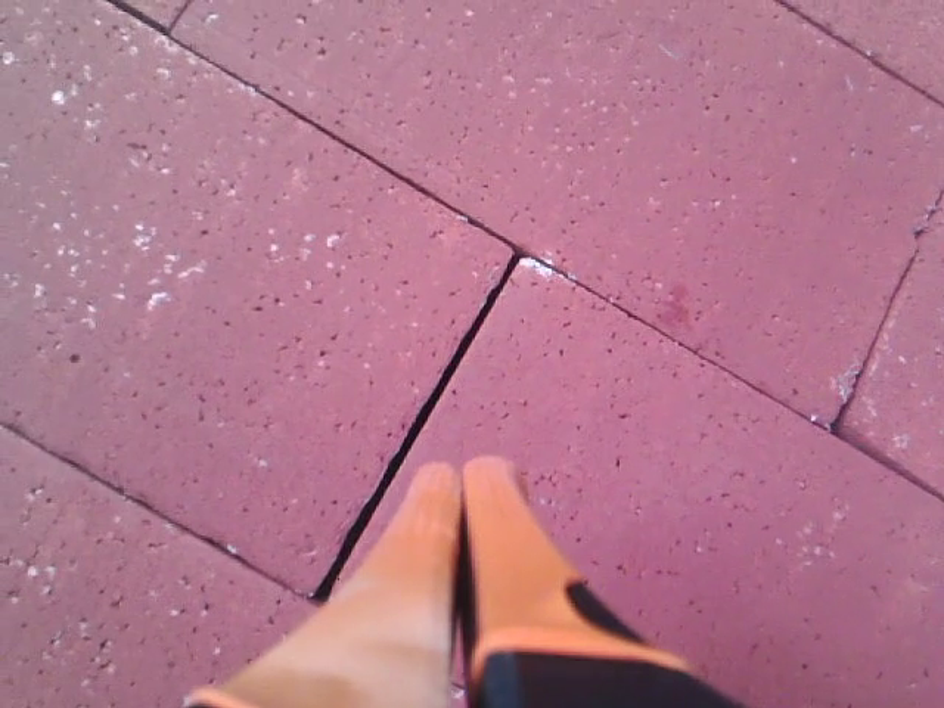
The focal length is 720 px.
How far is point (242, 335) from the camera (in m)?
0.215
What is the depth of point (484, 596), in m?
0.079
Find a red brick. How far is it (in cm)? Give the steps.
Pixel: (252, 282)
Edge pixels: (69, 457), (271, 107)
Apparent size = sqrt((271 - 69)**2 + (457 - 107)**2) = 404 px
Physical size ~ 11.8 cm
Distance from the camera = focal length * physical size / apparent size = 720 * 11.8 / 404 = 21.0 cm
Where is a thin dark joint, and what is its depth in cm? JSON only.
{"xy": [447, 373], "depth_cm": 22.1}
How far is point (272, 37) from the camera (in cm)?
22.8
